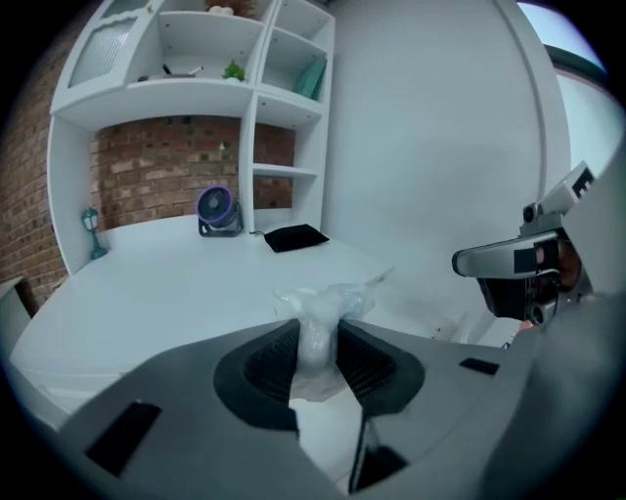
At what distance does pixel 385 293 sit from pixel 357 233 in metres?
0.38

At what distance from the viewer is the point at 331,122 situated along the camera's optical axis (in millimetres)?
685

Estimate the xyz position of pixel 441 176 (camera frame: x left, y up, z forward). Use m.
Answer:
(-0.417, 0.239, 0.371)

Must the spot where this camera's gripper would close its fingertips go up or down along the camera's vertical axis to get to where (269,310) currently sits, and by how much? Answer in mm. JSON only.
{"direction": "down", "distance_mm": 52}

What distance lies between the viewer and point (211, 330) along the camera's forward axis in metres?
0.18

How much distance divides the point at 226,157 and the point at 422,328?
0.97 metres

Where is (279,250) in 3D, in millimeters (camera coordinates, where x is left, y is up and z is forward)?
(106, -6, 424)

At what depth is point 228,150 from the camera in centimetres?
56.1

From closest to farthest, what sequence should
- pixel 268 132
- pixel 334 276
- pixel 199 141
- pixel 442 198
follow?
1. pixel 334 276
2. pixel 442 198
3. pixel 199 141
4. pixel 268 132

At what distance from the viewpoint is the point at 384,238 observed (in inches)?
23.54

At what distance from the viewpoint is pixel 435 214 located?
1.367 ft

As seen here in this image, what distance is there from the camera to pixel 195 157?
484 millimetres

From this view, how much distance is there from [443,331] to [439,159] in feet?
1.70

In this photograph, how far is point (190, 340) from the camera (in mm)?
152

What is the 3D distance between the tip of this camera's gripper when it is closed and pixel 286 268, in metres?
0.26

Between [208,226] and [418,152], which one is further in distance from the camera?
[208,226]

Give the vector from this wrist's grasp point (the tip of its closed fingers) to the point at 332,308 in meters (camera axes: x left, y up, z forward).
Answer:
(-0.003, 0.012, -0.014)

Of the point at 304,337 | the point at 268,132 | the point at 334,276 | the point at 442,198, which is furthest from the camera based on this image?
the point at 268,132

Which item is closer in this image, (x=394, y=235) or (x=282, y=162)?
(x=394, y=235)

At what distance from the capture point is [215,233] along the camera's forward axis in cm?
51.2

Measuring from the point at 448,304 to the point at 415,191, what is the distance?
1.414 feet

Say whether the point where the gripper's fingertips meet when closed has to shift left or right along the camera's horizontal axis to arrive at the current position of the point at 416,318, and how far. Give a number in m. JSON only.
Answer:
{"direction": "right", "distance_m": 0.255}

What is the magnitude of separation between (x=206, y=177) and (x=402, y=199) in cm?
84.3

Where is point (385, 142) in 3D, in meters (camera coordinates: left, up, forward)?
(-0.288, 0.435, 0.493)

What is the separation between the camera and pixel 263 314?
22.3 cm

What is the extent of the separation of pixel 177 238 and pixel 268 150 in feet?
1.96

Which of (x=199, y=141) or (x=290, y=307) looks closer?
(x=290, y=307)
